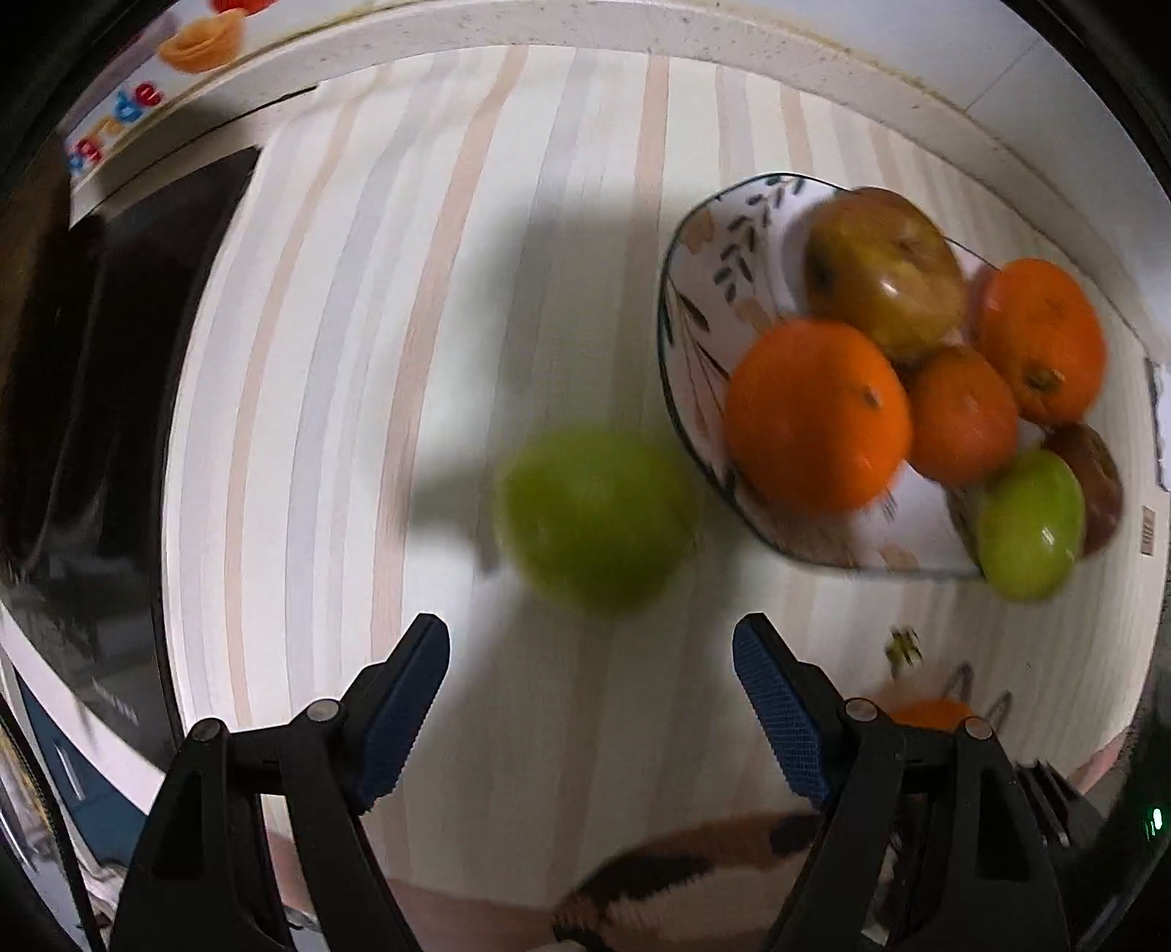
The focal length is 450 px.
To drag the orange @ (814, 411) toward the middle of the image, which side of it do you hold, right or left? left
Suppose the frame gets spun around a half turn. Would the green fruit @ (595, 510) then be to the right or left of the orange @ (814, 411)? right
